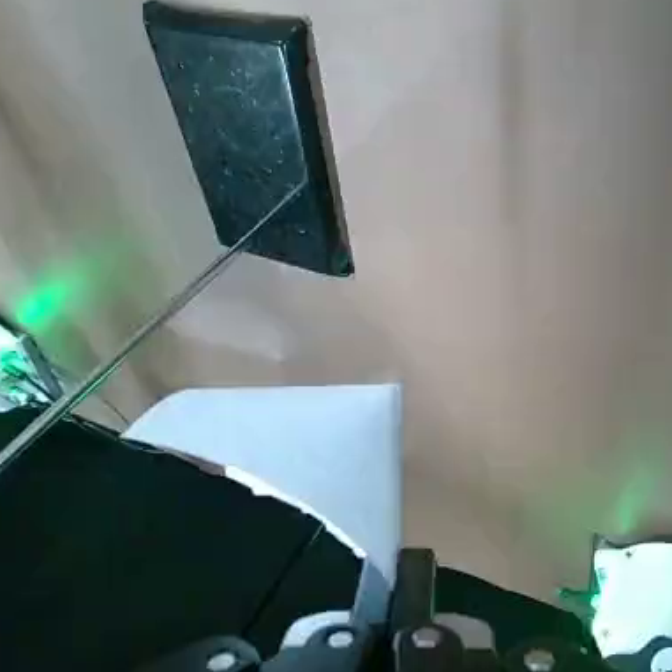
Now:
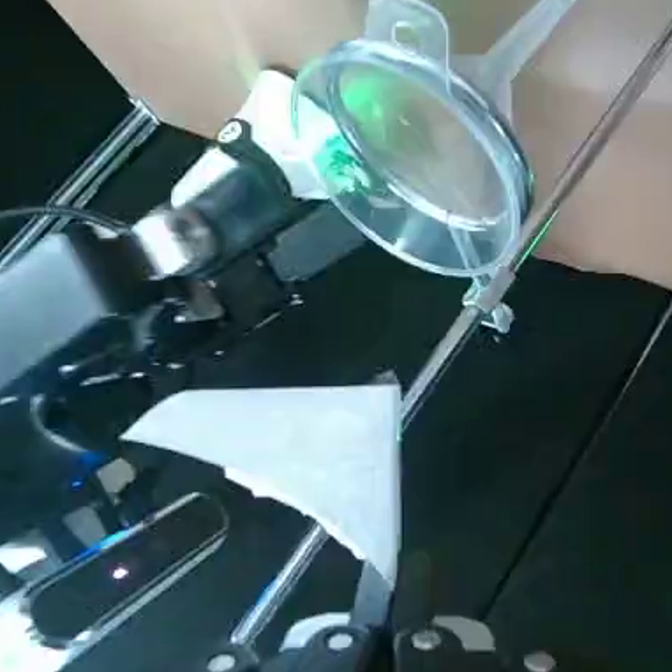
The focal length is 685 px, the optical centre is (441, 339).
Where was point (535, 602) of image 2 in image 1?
out of view
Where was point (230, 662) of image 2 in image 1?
on the gripper
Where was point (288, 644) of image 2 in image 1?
on the gripper
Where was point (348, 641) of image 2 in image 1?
on the gripper
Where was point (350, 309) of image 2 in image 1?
[13, 524]
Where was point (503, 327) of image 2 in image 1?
out of view
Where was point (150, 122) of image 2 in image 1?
out of view
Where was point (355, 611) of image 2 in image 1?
on the gripper
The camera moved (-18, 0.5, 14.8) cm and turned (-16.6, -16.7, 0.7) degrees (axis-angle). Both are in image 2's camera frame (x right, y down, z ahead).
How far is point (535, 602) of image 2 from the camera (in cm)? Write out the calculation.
In image 1: out of view, so can't triangulate
Depth ≈ 79.9 cm
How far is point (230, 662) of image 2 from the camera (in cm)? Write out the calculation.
In image 1: it moves with the camera, so can't triangulate
Depth ≈ 10.2 cm
